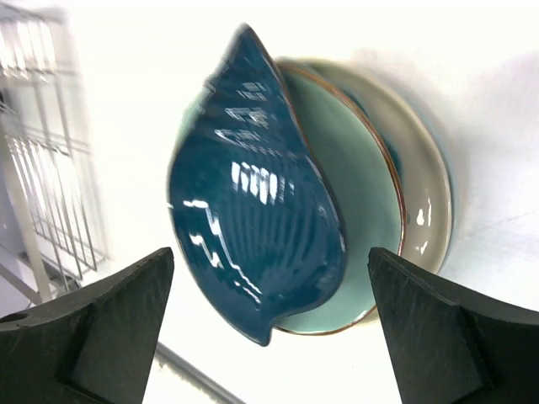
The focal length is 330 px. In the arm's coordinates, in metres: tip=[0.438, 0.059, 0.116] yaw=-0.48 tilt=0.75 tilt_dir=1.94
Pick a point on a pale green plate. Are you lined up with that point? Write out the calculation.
Pale green plate: at (362, 194)
Going straight down, the gripper lands at: (319, 218)
Error right in the picture ≈ 0.017 m
Error up in the picture ≈ 0.011 m
Picture right, in the arm's axes = (cos(yaw), sin(yaw)) = (cos(-0.48), sin(-0.48)) = (0.887, -0.462)
Picture up, in the arm's axes = (-sin(yaw), cos(yaw)) = (0.462, 0.887)
Move = error right × picture right + error up × picture up = 0.017 × (0.887, -0.462) + 0.011 × (0.462, 0.887) = (0.020, 0.002) m
New position = tip + move = (0.438, 0.059) + (0.020, 0.002) = (0.458, 0.061) m
Distance to move = √(0.020² + 0.002²) = 0.02010 m
Lined up (within 0.02 m)? 0.02010 ≥ 0.02, so no
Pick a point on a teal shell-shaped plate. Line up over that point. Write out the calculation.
Teal shell-shaped plate: at (253, 186)
Going straight down, the gripper lands at: (319, 218)
Error right in the picture ≈ -0.051 m
Error up in the picture ≈ 0.007 m
Picture right, in the arm's axes = (cos(yaw), sin(yaw)) = (cos(-0.48), sin(-0.48)) = (0.887, -0.462)
Picture up, in the arm's axes = (-sin(yaw), cos(yaw)) = (0.462, 0.887)
Move = error right × picture right + error up × picture up = -0.051 × (0.887, -0.462) + 0.007 × (0.462, 0.887) = (-0.042, 0.030) m
New position = tip + move = (0.438, 0.059) + (-0.042, 0.030) = (0.396, 0.089) m
Distance to move = √((-0.042)² + 0.030²) = 0.052 m
Lined up before moving (within 0.02 m)? 0.052 ≥ 0.02, so no
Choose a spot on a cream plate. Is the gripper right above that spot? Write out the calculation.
Cream plate: at (425, 203)
Going straight down, the gripper lands at: (319, 218)
Error right in the picture ≈ 0.046 m
Error up in the picture ≈ 0.000 m
Picture right, in the arm's axes = (cos(yaw), sin(yaw)) = (cos(-0.48), sin(-0.48)) = (0.887, -0.462)
Picture up, in the arm's axes = (-sin(yaw), cos(yaw)) = (0.462, 0.887)
Move = error right × picture right + error up × picture up = 0.046 × (0.887, -0.462) + 0.000 × (0.462, 0.887) = (0.041, -0.021) m
New position = tip + move = (0.438, 0.059) + (0.041, -0.021) = (0.479, 0.038) m
Distance to move = √(0.041² + (-0.021)²) = 0.046 m
Lined up (within 0.02 m)? 0.046 ≥ 0.02, so no
